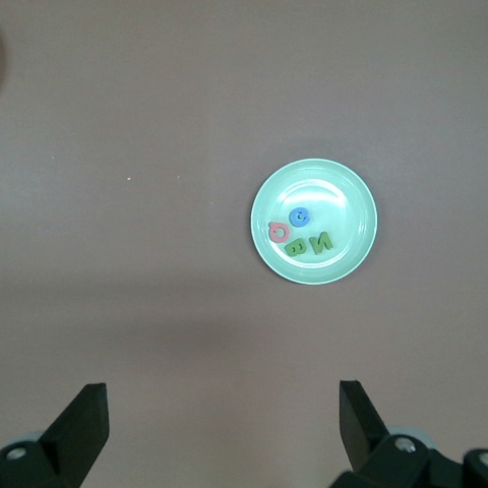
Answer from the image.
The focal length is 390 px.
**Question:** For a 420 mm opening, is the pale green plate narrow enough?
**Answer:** yes

